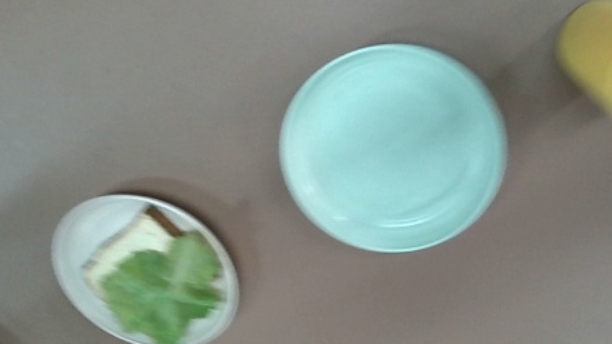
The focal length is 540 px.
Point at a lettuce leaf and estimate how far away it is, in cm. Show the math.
Location: (158, 292)
Edges: (140, 251), (191, 319)
Size in pixels = √((191 - 140)² + (319 - 251)²) = 85 px
Actual size ≈ 9.8 cm
Depth = focal length · actual size / size in pixels = 540 · 9.8 / 85 = 62.3 cm
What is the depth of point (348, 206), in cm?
52.9
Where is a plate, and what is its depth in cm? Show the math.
Location: (394, 136)
Edges: (281, 148), (506, 148)
Size in pixels = 506 - 281 = 225 px
Actual size ≈ 20.3 cm
Depth = focal length · actual size / size in pixels = 540 · 20.3 / 225 = 48.7 cm
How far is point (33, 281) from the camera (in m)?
0.625
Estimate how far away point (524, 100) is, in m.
0.474
